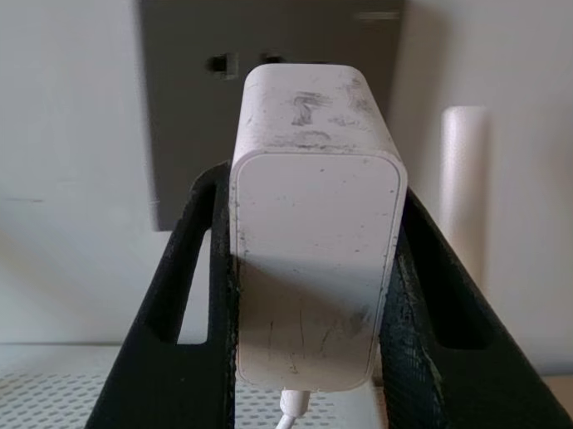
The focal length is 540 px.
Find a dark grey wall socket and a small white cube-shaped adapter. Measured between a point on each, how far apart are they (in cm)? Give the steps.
Dark grey wall socket: at (214, 32), depth ≈ 17.3 cm
Small white cube-shaped adapter: at (317, 169), depth ≈ 9.0 cm
Difference in the image plane ≈ 5.5 cm
Depth difference = 17.3 - 9.0 = 8.3 cm
Distance = √(difference in the image plane² + depth difference²) = √(5.5² + 8.3²) = 10.0 cm
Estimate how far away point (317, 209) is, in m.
0.093
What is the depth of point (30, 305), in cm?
23.6
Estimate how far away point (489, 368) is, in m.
0.074
